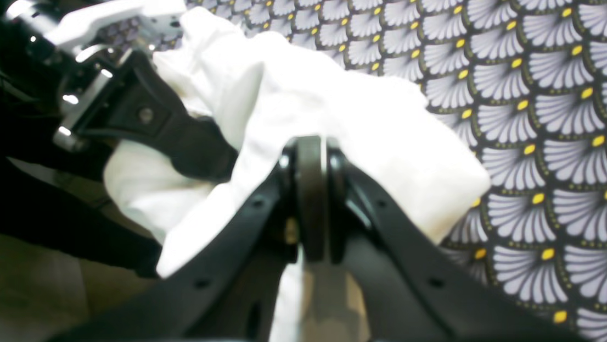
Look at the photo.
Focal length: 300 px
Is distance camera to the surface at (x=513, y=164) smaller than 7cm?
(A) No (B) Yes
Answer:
(A)
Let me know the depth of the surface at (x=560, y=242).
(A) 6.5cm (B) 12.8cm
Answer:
(B)
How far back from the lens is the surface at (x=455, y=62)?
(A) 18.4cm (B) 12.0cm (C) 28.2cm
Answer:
(A)
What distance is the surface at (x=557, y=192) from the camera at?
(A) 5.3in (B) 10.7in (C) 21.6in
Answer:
(A)
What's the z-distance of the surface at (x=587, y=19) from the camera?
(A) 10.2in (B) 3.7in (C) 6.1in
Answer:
(C)
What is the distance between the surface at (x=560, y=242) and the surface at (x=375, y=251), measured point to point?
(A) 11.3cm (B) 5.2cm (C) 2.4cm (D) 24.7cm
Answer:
(A)
